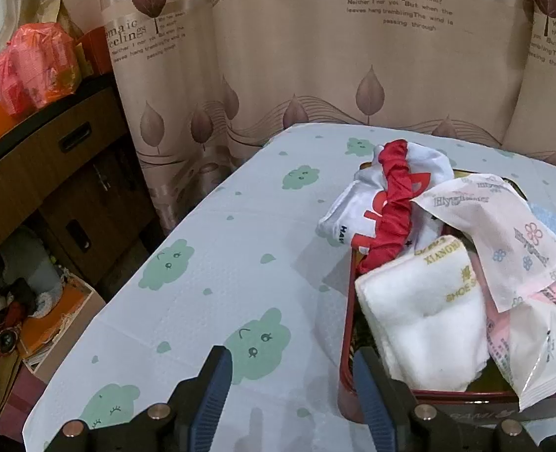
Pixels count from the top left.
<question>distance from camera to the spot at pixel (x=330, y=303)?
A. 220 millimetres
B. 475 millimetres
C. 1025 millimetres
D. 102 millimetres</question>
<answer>A</answer>
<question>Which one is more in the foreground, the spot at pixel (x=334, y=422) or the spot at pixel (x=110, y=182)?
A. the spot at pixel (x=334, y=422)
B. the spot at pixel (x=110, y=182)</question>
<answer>A</answer>
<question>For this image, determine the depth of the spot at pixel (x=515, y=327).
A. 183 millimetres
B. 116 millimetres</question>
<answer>B</answer>
